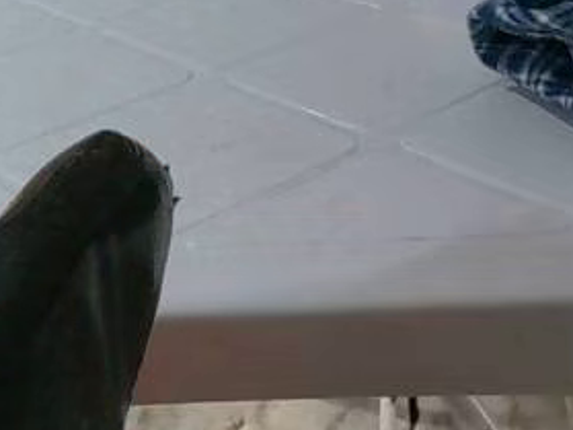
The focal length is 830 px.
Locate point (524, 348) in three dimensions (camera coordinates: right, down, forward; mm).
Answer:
(75, 42, 257)

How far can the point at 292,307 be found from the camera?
26.0 cm

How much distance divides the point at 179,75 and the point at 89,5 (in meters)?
0.130

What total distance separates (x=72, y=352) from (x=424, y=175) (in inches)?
9.80

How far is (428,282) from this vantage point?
0.853 feet

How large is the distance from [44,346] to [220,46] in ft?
1.239

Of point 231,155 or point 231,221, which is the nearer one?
point 231,221

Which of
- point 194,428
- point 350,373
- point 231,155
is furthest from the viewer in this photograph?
point 194,428

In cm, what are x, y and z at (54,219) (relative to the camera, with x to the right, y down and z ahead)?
(-2.1, 0.0, 8.0)

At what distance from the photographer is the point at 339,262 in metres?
0.273

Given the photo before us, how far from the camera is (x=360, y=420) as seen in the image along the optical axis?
3.685 ft

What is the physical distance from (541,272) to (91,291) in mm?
206

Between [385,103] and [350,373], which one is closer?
[350,373]

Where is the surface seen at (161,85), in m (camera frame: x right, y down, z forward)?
(-0.059, -0.062, 0.398)

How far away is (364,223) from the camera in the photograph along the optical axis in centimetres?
28.9

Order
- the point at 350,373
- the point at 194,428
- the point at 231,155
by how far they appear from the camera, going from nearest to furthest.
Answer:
the point at 350,373
the point at 231,155
the point at 194,428

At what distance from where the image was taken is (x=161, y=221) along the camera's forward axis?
0.099 metres

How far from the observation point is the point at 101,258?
8.0 cm

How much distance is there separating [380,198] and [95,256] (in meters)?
0.229

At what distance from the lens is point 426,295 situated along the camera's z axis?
0.840 feet

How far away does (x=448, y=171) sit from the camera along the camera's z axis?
1.020ft

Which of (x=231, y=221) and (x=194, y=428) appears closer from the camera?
(x=231, y=221)

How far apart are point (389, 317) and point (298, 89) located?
154mm
